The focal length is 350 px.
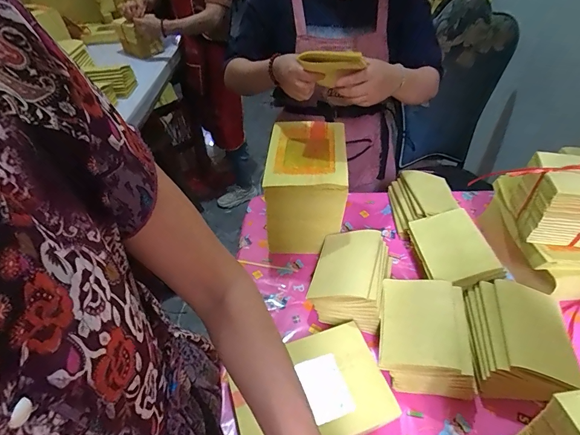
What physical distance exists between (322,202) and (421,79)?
0.372m

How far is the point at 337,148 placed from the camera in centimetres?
71.6

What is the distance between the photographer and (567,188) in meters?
0.568

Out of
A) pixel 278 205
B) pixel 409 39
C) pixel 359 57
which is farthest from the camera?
pixel 409 39

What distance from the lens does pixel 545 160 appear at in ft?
2.041

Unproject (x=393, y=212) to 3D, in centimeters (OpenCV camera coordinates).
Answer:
(24.6, -1.1, 83.7)

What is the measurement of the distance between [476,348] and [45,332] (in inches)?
22.64

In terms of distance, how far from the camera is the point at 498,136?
1303 millimetres

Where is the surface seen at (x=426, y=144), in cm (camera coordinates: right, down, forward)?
(58.6, -31.1, 150.4)

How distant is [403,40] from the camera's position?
3.327 feet

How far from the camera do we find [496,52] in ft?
3.818

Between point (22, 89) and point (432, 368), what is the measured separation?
0.559 metres

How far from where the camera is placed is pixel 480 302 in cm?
60.7

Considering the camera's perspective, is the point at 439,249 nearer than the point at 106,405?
No

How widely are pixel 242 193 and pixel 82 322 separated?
184.3 cm

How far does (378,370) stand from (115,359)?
44.5 cm

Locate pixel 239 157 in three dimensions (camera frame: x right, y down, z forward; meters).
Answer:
(-0.282, -0.332, 1.959)

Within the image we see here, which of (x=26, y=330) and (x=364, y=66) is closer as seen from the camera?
(x=26, y=330)

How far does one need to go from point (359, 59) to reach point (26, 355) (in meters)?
0.632

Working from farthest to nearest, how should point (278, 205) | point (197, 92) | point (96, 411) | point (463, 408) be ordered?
point (197, 92) > point (278, 205) > point (463, 408) > point (96, 411)

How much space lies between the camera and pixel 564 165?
59.9 cm

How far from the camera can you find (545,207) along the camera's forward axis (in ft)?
1.927

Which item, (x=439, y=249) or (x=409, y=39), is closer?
(x=439, y=249)
